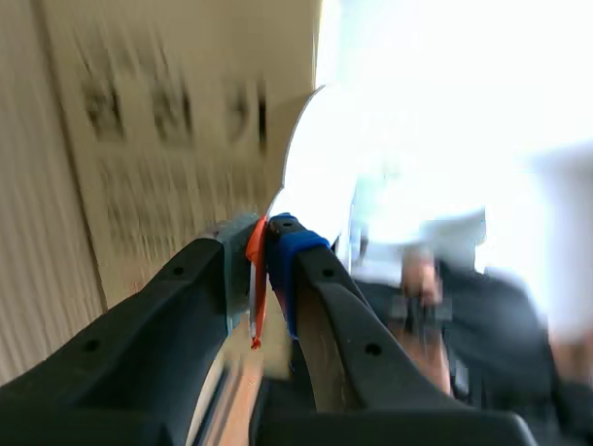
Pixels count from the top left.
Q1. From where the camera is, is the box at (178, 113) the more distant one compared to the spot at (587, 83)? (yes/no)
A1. No

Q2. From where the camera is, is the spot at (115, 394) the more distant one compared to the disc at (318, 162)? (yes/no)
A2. No

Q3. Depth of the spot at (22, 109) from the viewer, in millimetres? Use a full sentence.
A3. The distance from the camera to the spot at (22, 109) is 134 millimetres.

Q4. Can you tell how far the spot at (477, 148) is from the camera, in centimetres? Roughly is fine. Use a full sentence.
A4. The spot at (477, 148) has a depth from the camera of 247 centimetres.

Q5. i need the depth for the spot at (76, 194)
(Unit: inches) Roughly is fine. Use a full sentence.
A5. Measured from the camera, the spot at (76, 194) is 7 inches away.

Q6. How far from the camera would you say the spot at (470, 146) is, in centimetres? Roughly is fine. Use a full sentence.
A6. The distance from the camera to the spot at (470, 146) is 246 centimetres.

